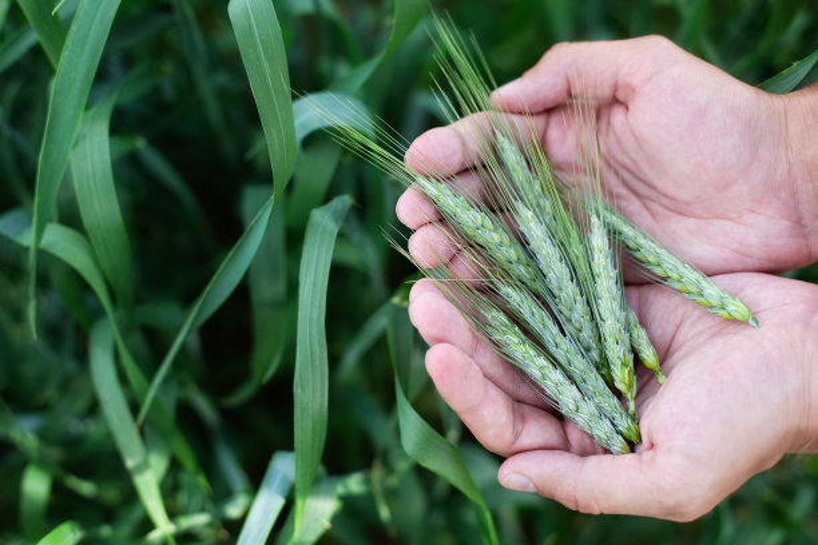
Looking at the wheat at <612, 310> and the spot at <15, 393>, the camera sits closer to the wheat at <612, 310>.
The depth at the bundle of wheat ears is 33.9 cm.
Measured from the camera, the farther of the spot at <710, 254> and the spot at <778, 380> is the spot at <710, 254>.
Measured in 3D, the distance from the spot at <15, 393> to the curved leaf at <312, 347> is 20.9 cm.
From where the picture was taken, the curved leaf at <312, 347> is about 32.6 cm away.
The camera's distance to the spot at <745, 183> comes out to 36.3 cm.
